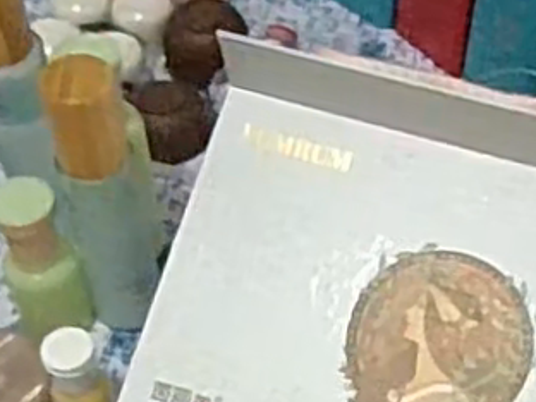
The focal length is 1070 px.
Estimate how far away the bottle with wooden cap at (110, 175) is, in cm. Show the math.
Endpoints: (80, 53), (131, 332)
True size ≈ 14.7 cm
Size in the image = √((131 - 80)² + (332 - 53)²) = 284 px
Depth = focal length × true size / size in the image = 1070 × 14.7 / 284 = 55.4 cm
